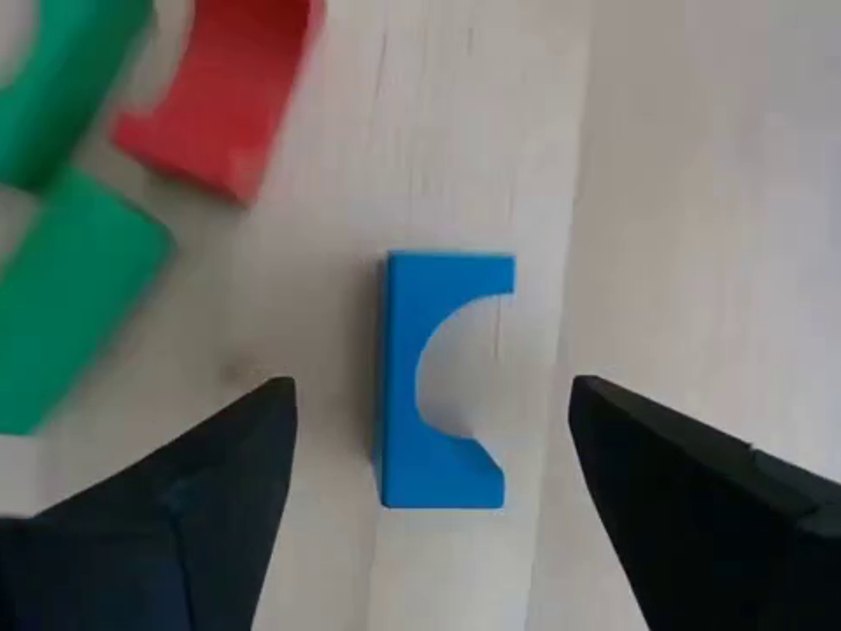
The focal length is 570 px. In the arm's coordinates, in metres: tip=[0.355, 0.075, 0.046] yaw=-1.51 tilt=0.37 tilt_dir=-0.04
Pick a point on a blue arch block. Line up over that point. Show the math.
Blue arch block: pixel (402, 379)
Spot straight below the gripper: (417, 394)
Gap right in the image ≈ -0.003 m
Gap up in the image ≈ 0.003 m
Image right, in the arm's axes = (cos(yaw), sin(yaw)) = (cos(-1.51), sin(-1.51)) = (0.061, -0.998)
Image up, in the arm's axes = (-sin(yaw), cos(yaw)) = (0.998, 0.061)
Move = gap right × image right + gap up × image up = -0.003 × (0.061, -0.998) + 0.003 × (0.998, 0.061) = (0.003, 0.003) m
New position = tip + move = (0.355, 0.075) + (0.003, 0.003) = (0.358, 0.078) m
Length of the move = √(0.003² + 0.003²) = 0.004 m
Lined up before the move (within 0.02 m)? 0.004 < 0.02, so yes
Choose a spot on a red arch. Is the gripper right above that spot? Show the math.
Red arch: pixel (223, 97)
Spot straight below the gripper: (417, 394)
Gap right in the image ≈ -0.046 m
Gap up in the image ≈ 0.070 m
Image right, in the arm's axes = (cos(yaw), sin(yaw)) = (cos(-1.51), sin(-1.51)) = (0.061, -0.998)
Image up, in the arm's axes = (-sin(yaw), cos(yaw)) = (0.998, 0.061)
Move = gap right × image right + gap up × image up = -0.046 × (0.061, -0.998) + 0.070 × (0.998, 0.061) = (0.067, 0.050) m
New position = tip + move = (0.355, 0.075) + (0.067, 0.050) = (0.422, 0.125) m
Length of the move = √(0.067² + 0.050²) = 0.084 m
Lined up (within 0.02 m)? 0.084 ≥ 0.02, so no
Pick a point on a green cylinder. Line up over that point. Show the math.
Green cylinder: pixel (46, 325)
Spot straight below the gripper: (417, 394)
Gap right in the image ≈ -0.083 m
Gap up in the image ≈ 0.016 m
Image right, in the arm's axes = (cos(yaw), sin(yaw)) = (cos(-1.51), sin(-1.51)) = (0.061, -0.998)
Image up, in the arm's axes = (-sin(yaw), cos(yaw)) = (0.998, 0.061)
Move = gap right × image right + gap up × image up = -0.083 × (0.061, -0.998) + 0.016 × (0.998, 0.061) = (0.011, 0.084) m
New position = tip + move = (0.355, 0.075) + (0.011, 0.084) = (0.366, 0.159) m
Length of the move = √(0.011² + 0.084²) = 0.085 m
Lined up before the move (within 0.02 m)? 0.085 ≥ 0.02, so no
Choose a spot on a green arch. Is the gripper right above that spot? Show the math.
Green arch: pixel (9, 97)
Spot straight below the gripper: (417, 394)
Gap right in the image ≈ -0.088 m
Gap up in the image ≈ 0.064 m
Image right, in the arm's axes = (cos(yaw), sin(yaw)) = (cos(-1.51), sin(-1.51)) = (0.061, -0.998)
Image up, in the arm's axes = (-sin(yaw), cos(yaw)) = (0.998, 0.061)
Move = gap right × image right + gap up × image up = -0.088 × (0.061, -0.998) + 0.064 × (0.998, 0.061) = (0.059, 0.092) m
New position = tip + move = (0.355, 0.075) + (0.059, 0.092) = (0.414, 0.167) m
Length of the move = √(0.059² + 0.092²) = 0.109 m
Lined up (within 0.02 m)? 0.109 ≥ 0.02, so no
